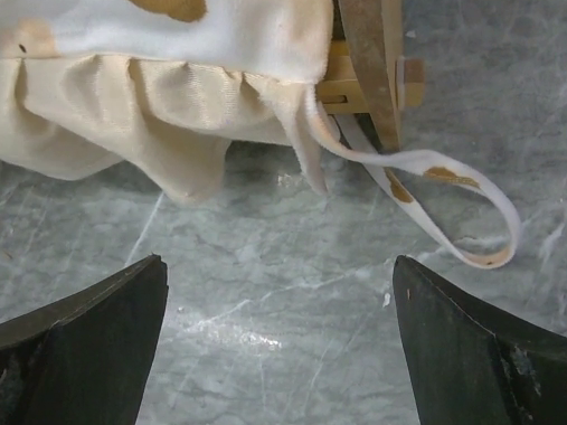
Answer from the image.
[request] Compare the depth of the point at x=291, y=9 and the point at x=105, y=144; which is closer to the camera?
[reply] the point at x=291, y=9
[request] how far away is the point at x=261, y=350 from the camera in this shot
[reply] 26.8 centimeters
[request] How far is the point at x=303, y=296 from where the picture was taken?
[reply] 26.2 centimeters
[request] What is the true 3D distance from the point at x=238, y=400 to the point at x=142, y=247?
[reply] 11.5 centimeters
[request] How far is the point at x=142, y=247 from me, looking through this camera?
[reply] 29.1 centimeters
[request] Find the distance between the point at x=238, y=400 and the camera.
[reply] 27.1 centimeters
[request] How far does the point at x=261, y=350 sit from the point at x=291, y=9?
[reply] 19.6 centimeters
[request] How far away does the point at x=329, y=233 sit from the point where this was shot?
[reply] 25.9 centimeters
